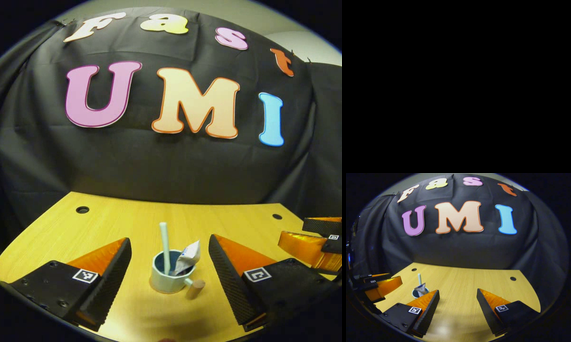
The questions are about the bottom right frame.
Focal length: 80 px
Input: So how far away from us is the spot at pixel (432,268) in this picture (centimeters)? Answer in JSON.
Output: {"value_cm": 76.9}
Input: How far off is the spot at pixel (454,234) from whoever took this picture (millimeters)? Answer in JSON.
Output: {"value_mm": 574}
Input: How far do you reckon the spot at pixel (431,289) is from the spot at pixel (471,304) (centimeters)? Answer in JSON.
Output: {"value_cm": 31.7}
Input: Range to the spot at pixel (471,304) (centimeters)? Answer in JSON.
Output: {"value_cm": 35.7}
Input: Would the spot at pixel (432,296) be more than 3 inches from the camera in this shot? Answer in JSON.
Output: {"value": true}
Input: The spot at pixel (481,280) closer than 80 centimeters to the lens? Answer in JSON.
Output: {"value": true}
